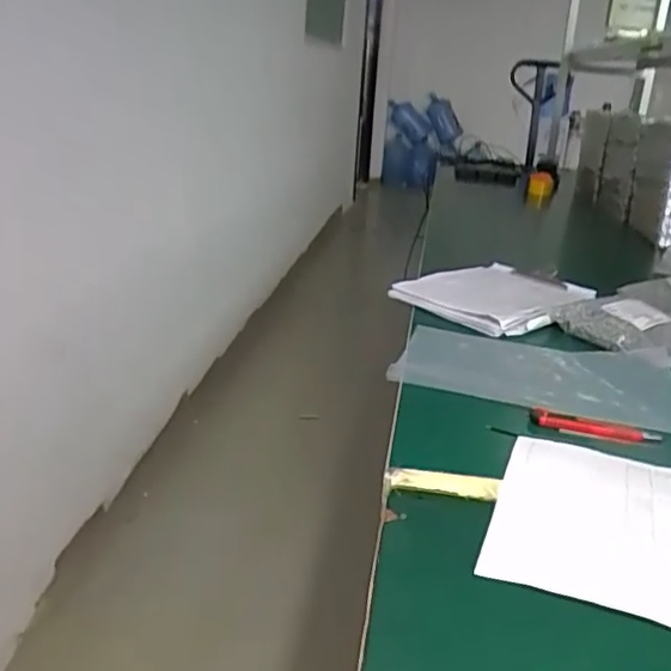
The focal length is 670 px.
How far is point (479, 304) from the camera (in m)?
1.10
